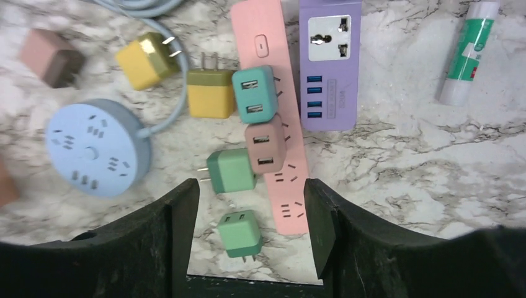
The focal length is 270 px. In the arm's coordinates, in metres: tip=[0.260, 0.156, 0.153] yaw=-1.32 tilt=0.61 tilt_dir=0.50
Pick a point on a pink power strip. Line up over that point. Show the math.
Pink power strip: at (264, 31)
Spot straight below the gripper: (269, 150)
Error right in the image ≈ -0.012 m
Error up in the image ≈ 0.092 m
Image right, in the arm's axes = (cos(yaw), sin(yaw)) = (cos(-1.32), sin(-1.32)) = (0.248, -0.969)
Image up, in the arm's axes = (-sin(yaw), cos(yaw)) = (0.969, 0.248)
Move = error right · image right + error up · image up = -0.012 · (0.248, -0.969) + 0.092 · (0.969, 0.248) = (0.086, 0.034) m
Goal = tip + move = (0.260, 0.156) + (0.086, 0.034) = (0.346, 0.190) m
Distance to move = √(0.086² + 0.034²) = 0.092 m
Already lined up (within 0.02 m)? 0.092 ≥ 0.02, so no
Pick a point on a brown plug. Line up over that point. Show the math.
Brown plug: at (265, 147)
Spot straight below the gripper: (269, 150)
Error right in the image ≈ -0.004 m
Error up in the image ≈ 0.002 m
Image right, in the arm's axes = (cos(yaw), sin(yaw)) = (cos(-1.32), sin(-1.32)) = (0.248, -0.969)
Image up, in the arm's axes = (-sin(yaw), cos(yaw)) = (0.969, 0.248)
Move = error right · image right + error up · image up = -0.004 · (0.248, -0.969) + 0.002 · (0.969, 0.248) = (0.001, 0.004) m
Goal = tip + move = (0.260, 0.156) + (0.001, 0.004) = (0.261, 0.160) m
Distance to move = √(0.001² + 0.004²) = 0.004 m
Already lined up (within 0.02 m)? 0.004 < 0.02, so yes
